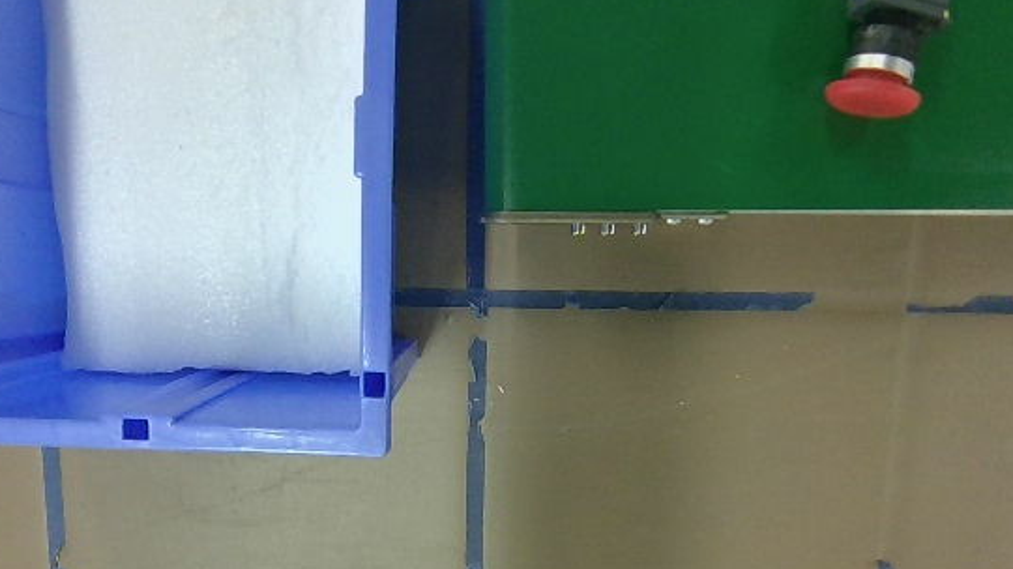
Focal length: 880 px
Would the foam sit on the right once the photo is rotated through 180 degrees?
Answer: yes
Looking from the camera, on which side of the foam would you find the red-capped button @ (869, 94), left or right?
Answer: right
